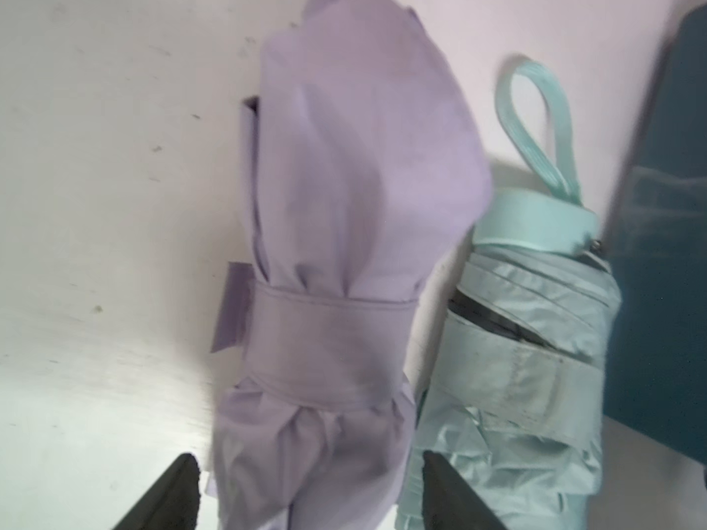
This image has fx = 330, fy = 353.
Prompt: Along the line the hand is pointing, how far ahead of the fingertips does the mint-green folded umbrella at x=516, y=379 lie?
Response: 0.04 metres

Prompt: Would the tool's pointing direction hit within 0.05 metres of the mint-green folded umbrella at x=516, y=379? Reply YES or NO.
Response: NO

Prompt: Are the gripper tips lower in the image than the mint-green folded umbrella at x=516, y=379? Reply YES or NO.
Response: YES

